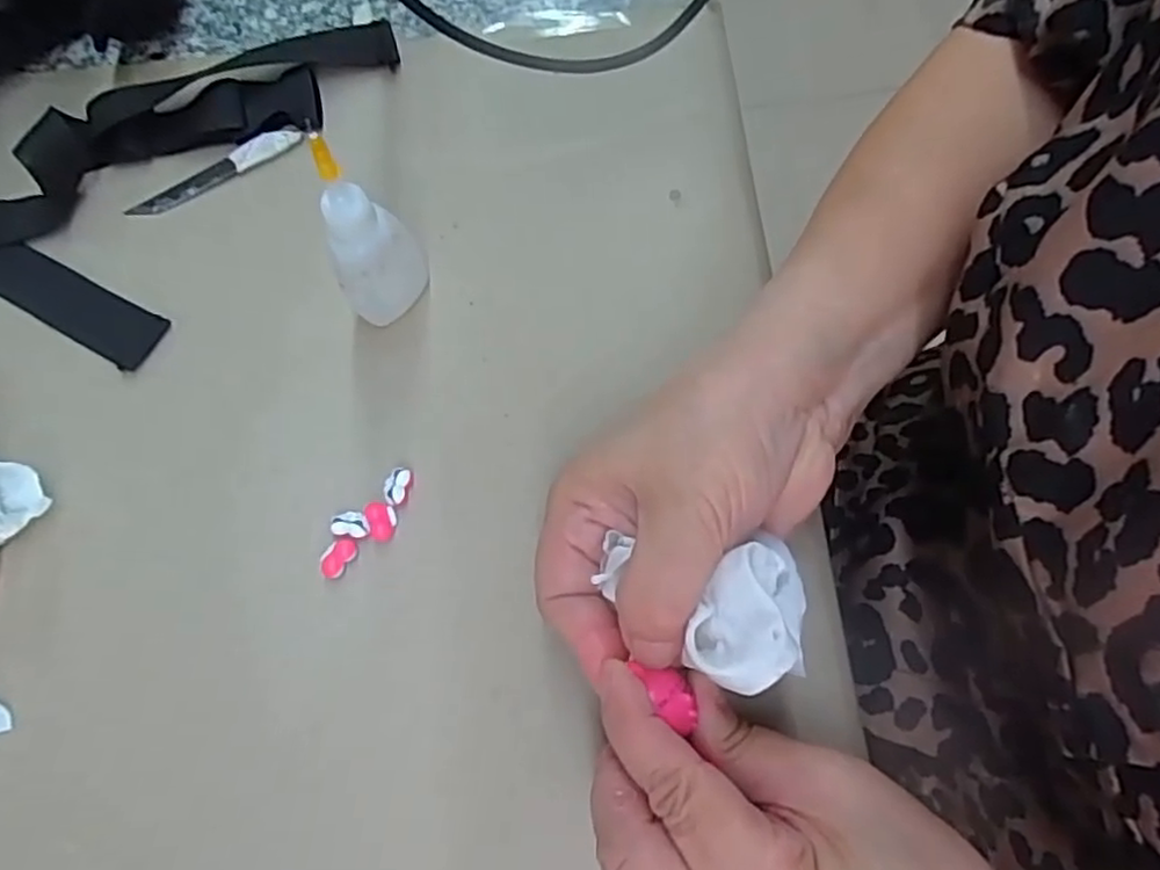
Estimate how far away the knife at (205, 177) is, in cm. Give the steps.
Opposite edges: (130, 215), (299, 130)
Physical size parallel to the image plane ~ 8.4 cm
Size in the image = sqrt((299 - 130)**2 + (215 - 130)**2) = 189 px
Focal length ~ 750 px
Depth = focal length * physical size / size in the image = 750 * 8.4 / 189 = 33.3 cm
